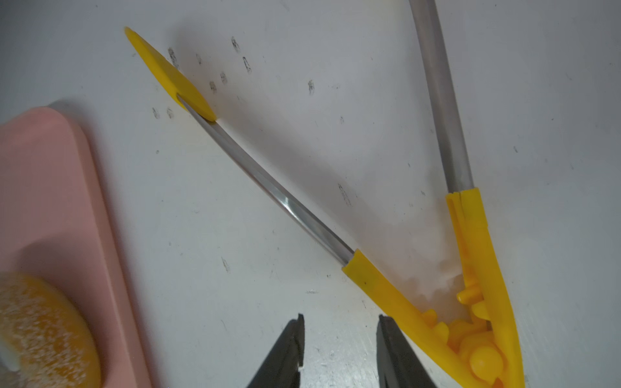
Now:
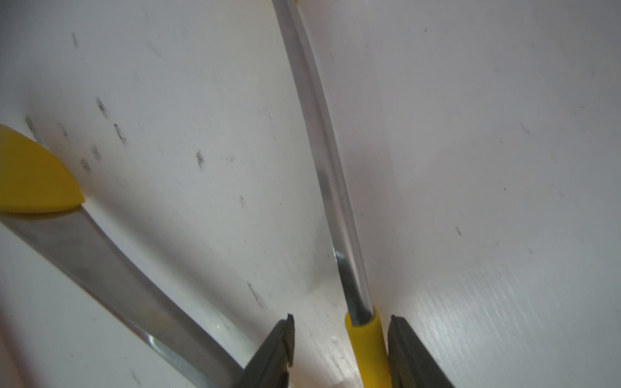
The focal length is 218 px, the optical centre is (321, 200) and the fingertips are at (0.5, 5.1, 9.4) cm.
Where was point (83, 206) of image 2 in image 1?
[217, 122]
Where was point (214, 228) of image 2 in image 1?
[316, 140]
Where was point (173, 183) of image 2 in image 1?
[285, 103]
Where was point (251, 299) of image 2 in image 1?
[341, 199]
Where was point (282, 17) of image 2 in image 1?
out of view
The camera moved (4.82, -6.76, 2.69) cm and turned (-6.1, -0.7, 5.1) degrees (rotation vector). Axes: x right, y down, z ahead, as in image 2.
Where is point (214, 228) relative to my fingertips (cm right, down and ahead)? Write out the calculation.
Same point in image 1: (316, 140)
Lens distortion: small
Without the rotation = (316, 140) rotated by (6.1, 0.7, -5.1) degrees = (312, 115)
Disparity in y = 115 - 228 = -113 px
Pixels from centre = 115 - 200 = -85 px
Depth = (focal length * move down - pixels from centre * move ahead) / disparity = (218 * (-6.76) - (-85) * 2.69) / (-113) = (-1473.68 - (-228.65)) / (-113) = -1245.03 / (-113) = 11.0 cm
Right of the camera = (x - centre x) * depth / focal length = (214 - 321) * 11.0 / 218 = -5.4 cm
Down from the camera = (y - centre y) * depth / focal length = (228 - 200) * 11.0 / 218 = 1.4 cm
Offset = (right, down, depth) - fingertips = (-5.4, 1.4, 11.0) - (0.5, 5.1, 9.4) = (-5.9, -3.7, 1.6) cm
Between the fingers? no
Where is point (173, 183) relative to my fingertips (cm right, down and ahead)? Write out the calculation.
Same point in image 1: (285, 103)
Lens distortion: small
Without the rotation = (285, 103) rotated by (6.1, 0.7, -5.1) degrees = (276, 78)
Disparity in y = 78 - 183 = -105 px
Pixels from centre = 78 - 200 = -122 px
Depth = (focal length * move down - pixels from centre * move ahead) / disparity = (218 * (-6.76) - (-122) * 2.69) / (-105) = (-1473.68 - (-328.18)) / (-105) = -1145.5 / (-105) = 10.9 cm
Right of the camera = (x - centre x) * depth / focal length = (173 - 321) * 10.9 / 218 = -7.4 cm
Down from the camera = (y - centre y) * depth / focal length = (183 - 200) * 10.9 / 218 = -0.9 cm
Offset = (right, down, depth) - fingertips = (-7.4, -0.9, 10.9) - (0.5, 5.1, 9.4) = (-7.9, -6.0, 1.5) cm
Between the fingers? no
